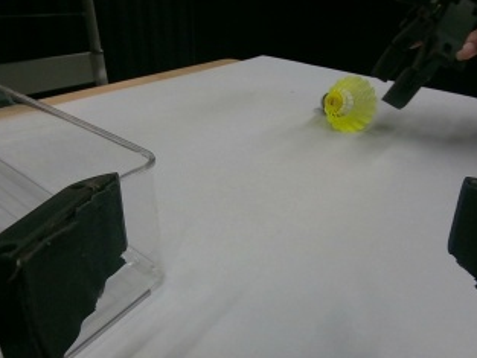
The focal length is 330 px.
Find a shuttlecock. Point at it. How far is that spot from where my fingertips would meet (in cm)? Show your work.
Where the fingertips would meet: pixel (284, 197), depth ≈ 11.4 cm
Shuttlecock: pixel (349, 104), depth ≈ 40.2 cm
Forward = object depth − fingertip depth = 40.2 − 11.4 = 28.8 cm
Right of the fingertips ≈ 10.4 cm
Down from the fingertips ≈ -9.4 cm
Distance = √(forward² + right² + down²) = √(28.8² + 10.4² + (-9.4)²) = 32.0 cm
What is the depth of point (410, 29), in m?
0.379
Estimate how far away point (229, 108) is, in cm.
44.1
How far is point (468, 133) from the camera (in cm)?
41.9
